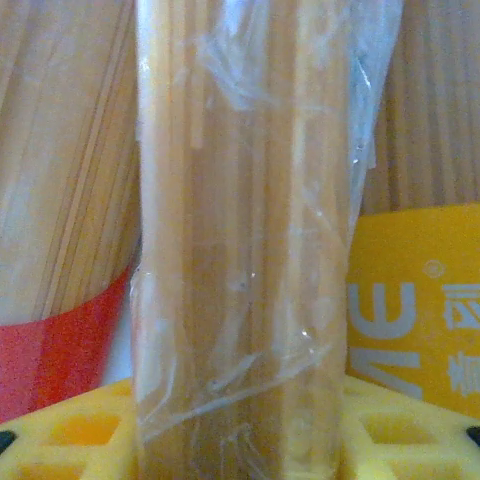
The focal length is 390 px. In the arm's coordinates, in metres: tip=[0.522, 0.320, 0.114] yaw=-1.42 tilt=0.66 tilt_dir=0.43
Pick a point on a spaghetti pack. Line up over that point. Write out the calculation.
Spaghetti pack: pixel (243, 249)
Going straight down, the gripper lands at: (239, 389)
Gap right in the image ≈ 0.008 m
Gap up in the image ≈ 0.027 m
Image right, in the arm's axes = (cos(yaw), sin(yaw)) = (cos(-1.42), sin(-1.42)) = (0.150, -0.989)
Image up, in the arm's axes = (-sin(yaw), cos(yaw)) = (0.989, 0.150)
Move = gap right × image right + gap up × image up = 0.008 × (0.150, -0.989) + 0.027 × (0.989, 0.150) = (0.028, -0.004) m
Goal = tip + move = (0.522, 0.320) + (0.028, -0.004) = (0.550, 0.316) m
Length of the move = √(0.028² + (-0.004)²) = 0.028 m
Already lined up (within 0.02 m)? 0.028 ≥ 0.02, so no
